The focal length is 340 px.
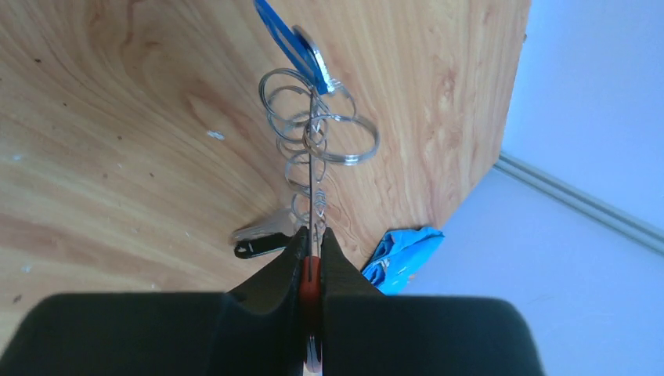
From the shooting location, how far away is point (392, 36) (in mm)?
242

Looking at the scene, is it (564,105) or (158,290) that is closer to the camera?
(158,290)

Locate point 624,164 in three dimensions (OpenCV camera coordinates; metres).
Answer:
(0.442, -0.031, 0.499)

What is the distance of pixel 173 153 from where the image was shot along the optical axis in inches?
6.76

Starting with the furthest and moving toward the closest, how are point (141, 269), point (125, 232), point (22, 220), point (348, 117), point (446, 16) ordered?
1. point (446, 16)
2. point (348, 117)
3. point (141, 269)
4. point (125, 232)
5. point (22, 220)

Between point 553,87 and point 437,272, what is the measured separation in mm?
376

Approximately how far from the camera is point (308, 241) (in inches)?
4.57

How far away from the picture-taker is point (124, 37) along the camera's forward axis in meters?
0.130

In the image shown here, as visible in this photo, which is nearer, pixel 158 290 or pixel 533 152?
pixel 158 290

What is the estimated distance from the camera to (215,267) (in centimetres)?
24.3

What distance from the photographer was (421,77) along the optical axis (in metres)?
0.298

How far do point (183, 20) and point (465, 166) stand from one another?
1.595 feet

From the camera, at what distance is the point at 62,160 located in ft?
0.452

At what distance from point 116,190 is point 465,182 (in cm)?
55.1

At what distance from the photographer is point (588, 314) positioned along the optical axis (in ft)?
1.828

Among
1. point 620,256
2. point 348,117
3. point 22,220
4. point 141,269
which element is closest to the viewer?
point 22,220

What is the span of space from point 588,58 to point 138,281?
0.529m

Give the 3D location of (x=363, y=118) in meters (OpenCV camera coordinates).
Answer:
(0.027, -0.052, 0.262)

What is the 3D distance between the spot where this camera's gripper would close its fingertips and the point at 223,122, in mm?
81

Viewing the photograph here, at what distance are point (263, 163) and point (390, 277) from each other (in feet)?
1.025

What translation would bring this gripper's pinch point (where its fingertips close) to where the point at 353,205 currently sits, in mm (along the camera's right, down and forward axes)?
(31, 0, 192)

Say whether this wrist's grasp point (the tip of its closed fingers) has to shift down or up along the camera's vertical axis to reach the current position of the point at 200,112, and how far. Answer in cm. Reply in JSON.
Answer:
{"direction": "up", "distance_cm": 5.7}

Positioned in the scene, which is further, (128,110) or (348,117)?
(348,117)

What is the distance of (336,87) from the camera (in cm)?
21.5

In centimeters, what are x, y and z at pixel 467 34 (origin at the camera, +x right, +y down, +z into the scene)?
(13.0, -14.2, 31.4)

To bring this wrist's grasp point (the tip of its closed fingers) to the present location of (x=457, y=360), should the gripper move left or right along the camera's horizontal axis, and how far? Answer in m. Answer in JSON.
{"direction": "right", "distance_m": 0.017}

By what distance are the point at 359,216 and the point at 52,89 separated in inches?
11.14
